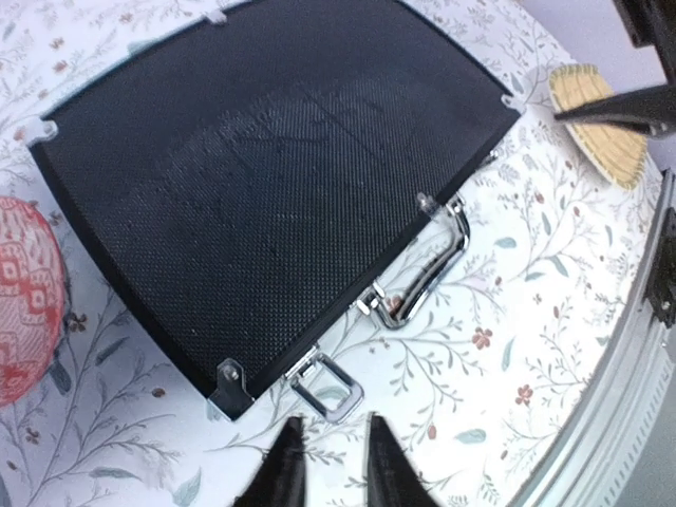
What is the distance between the camera and the point at (x=541, y=451), in inches? Just the number. -> 9.0
Where along the depth axis is the point at (x=261, y=278), counting from the camera, in inches? Just the number. -> 6.3
What is the distance between the camera and the point at (x=326, y=301), in inches? Just the number. -> 6.5
I want to know how far the point at (x=428, y=116) is from the point at (x=587, y=116). Give it in inches. Just the number. -> 3.9
